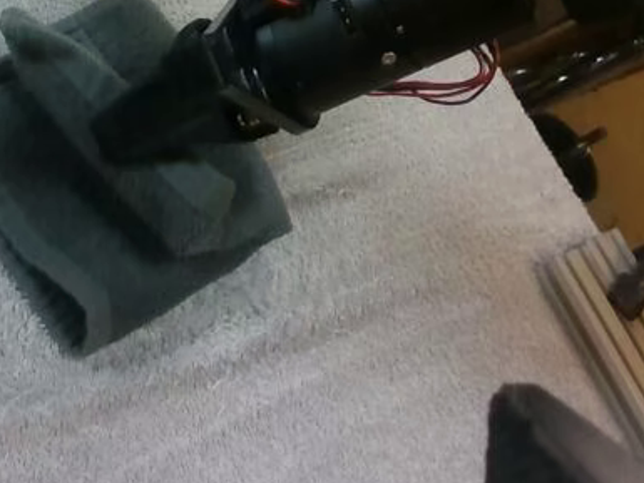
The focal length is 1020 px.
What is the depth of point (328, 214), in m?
0.50
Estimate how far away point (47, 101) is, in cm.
40.1
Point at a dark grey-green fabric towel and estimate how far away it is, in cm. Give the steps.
Location: (106, 243)
Endpoints: (2, 19), (188, 294)
Size in pixels = sqrt((188 - 2)^2 + (294 - 19)^2) = 332 px
True size: about 13.4 cm
Distance = focal length * true size / size in pixels = 1020 * 13.4 / 332 = 41.2 cm
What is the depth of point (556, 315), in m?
0.55
